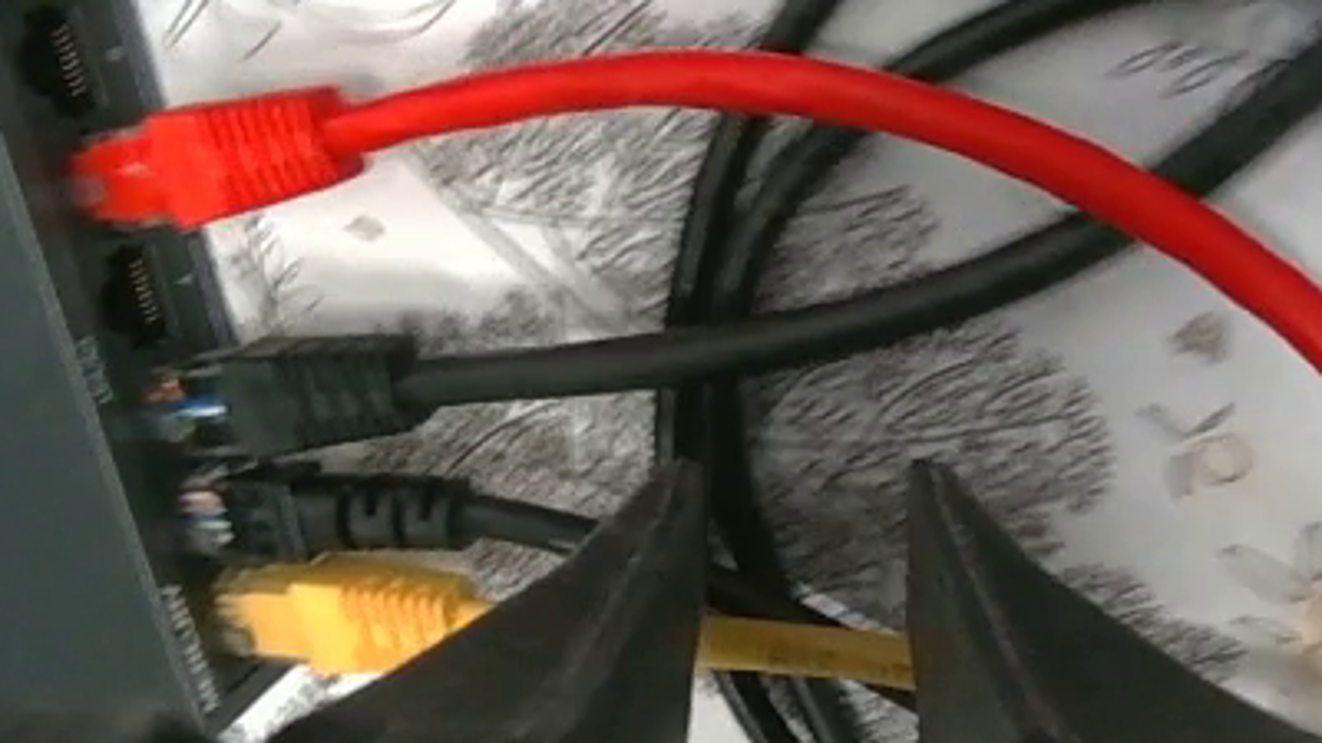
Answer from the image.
To grasp the red plug at pixel (199, 163), what opening width is needed? (Unit: cm) -> 1.2 cm
How far is the red plug at pixel (199, 163) from where the picture was taken? (Unit: cm) -> 14.1 cm
